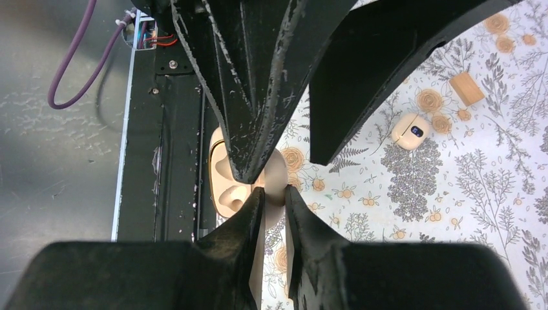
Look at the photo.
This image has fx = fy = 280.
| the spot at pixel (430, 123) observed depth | 17 in |
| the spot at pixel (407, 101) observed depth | 17 in |
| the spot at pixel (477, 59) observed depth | 18 in |
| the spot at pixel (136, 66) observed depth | 19 in |
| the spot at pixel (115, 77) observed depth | 19 in |
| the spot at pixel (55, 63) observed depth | 20 in |
